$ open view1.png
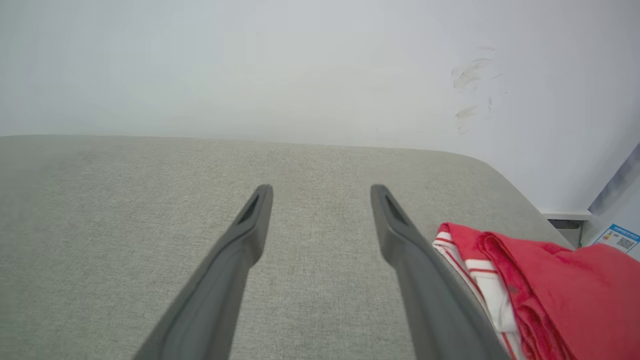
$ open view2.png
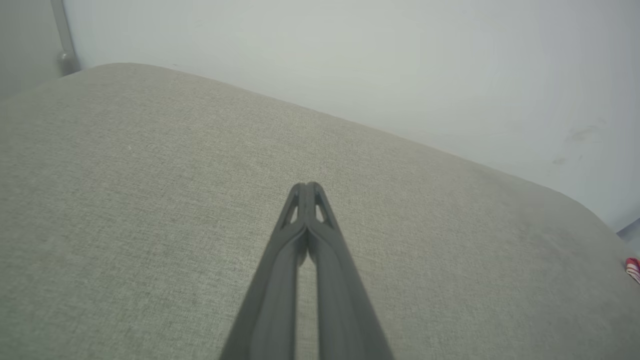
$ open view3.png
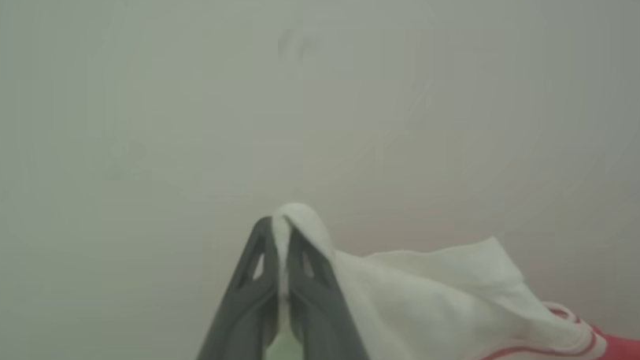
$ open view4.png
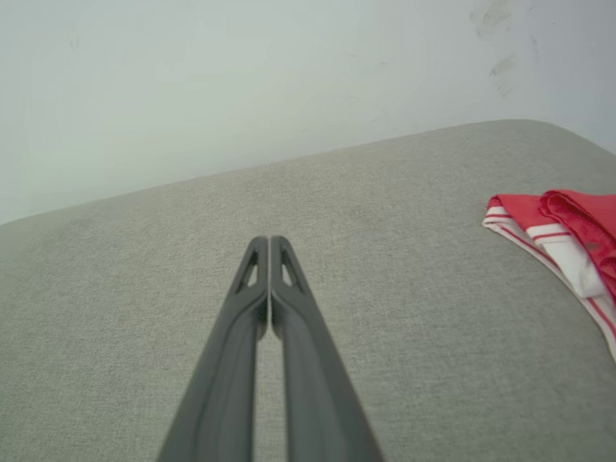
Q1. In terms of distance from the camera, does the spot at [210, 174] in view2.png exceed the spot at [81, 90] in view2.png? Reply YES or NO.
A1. NO

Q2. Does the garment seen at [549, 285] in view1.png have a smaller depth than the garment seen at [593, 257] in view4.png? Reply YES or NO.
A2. YES

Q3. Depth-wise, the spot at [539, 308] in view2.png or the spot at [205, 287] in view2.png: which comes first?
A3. the spot at [205, 287] in view2.png

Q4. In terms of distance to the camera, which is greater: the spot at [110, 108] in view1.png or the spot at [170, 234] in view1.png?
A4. the spot at [110, 108] in view1.png

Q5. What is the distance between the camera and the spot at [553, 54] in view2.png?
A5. about 54.7 cm

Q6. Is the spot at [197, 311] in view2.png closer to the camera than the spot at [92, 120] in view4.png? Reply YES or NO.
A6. YES

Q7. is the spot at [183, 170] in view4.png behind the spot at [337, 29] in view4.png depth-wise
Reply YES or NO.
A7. YES

